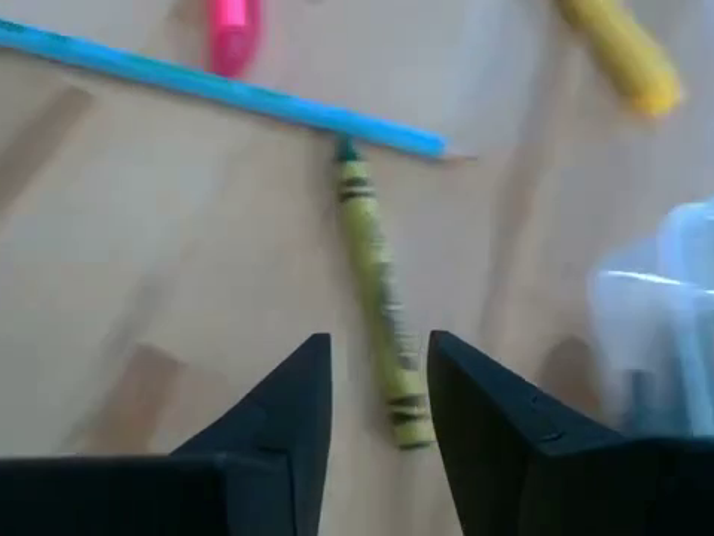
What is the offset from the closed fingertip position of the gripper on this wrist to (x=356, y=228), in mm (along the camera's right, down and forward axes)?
(-5, -31, 30)

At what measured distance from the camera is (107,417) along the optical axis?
0.107 metres

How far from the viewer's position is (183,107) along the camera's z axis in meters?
0.140

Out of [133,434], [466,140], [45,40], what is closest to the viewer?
[133,434]

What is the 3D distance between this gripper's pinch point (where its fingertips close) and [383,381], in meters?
0.021

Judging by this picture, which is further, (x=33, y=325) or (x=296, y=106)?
(x=296, y=106)

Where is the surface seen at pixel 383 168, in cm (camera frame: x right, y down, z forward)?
(0.8, -3.1, 15.1)

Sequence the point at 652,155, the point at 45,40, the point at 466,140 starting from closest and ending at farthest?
the point at 45,40 → the point at 466,140 → the point at 652,155

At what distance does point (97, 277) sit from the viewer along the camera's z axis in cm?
11.7

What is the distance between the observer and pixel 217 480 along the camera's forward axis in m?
0.035

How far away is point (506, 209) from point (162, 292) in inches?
4.25

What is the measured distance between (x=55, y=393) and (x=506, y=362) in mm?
116

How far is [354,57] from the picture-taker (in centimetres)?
16.4

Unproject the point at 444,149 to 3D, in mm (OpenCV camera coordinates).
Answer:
(28, -39, 160)

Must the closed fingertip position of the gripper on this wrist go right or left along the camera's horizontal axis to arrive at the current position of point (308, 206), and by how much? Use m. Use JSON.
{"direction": "left", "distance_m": 0.019}

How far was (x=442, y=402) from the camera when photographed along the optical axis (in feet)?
0.300

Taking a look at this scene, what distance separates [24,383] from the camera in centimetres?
10.4

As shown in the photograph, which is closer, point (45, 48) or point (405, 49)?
point (45, 48)

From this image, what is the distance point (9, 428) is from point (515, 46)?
0.661 ft

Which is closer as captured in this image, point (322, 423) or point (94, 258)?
point (322, 423)

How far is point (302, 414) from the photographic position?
68 mm

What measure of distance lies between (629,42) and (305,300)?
6.58 inches

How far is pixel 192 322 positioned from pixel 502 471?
8.2cm

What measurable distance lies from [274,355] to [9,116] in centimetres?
9.6

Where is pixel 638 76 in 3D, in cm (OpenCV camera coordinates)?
(10.9, -7.4, 19.3)

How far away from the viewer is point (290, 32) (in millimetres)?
161

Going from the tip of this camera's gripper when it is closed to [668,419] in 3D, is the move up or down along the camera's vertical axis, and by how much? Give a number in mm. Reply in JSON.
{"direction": "down", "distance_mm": 19}
